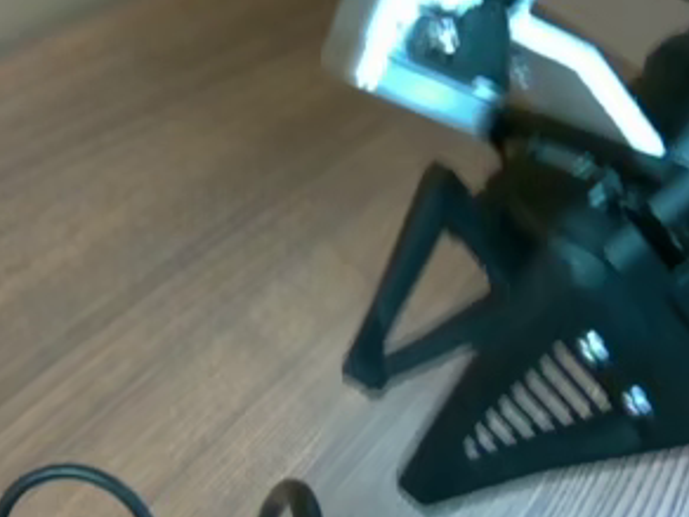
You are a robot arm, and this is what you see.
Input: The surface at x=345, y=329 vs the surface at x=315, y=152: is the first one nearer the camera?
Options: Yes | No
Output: Yes
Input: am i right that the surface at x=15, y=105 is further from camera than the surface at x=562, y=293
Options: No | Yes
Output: Yes
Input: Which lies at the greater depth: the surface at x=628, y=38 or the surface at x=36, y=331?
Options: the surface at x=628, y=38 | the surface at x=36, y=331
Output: the surface at x=628, y=38
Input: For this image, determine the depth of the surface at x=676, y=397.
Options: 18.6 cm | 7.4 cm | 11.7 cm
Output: 18.6 cm
